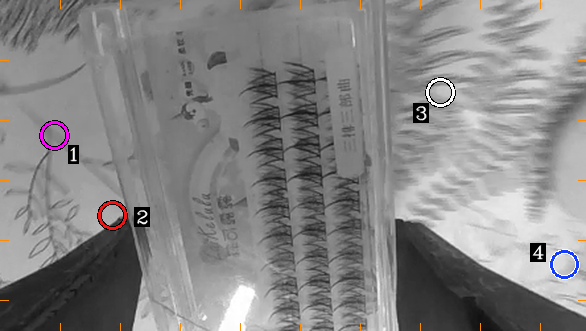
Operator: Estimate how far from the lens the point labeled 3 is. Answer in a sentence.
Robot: Its depth is about 17.6 cm.
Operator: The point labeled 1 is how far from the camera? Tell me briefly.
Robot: 16.8 cm.
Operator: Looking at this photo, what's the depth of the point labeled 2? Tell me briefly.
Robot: About 17.9 cm from the camera.
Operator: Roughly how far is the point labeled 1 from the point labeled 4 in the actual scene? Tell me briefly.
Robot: ~17.7 cm
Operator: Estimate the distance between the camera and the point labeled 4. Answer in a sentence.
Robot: It's 20.3 cm away.
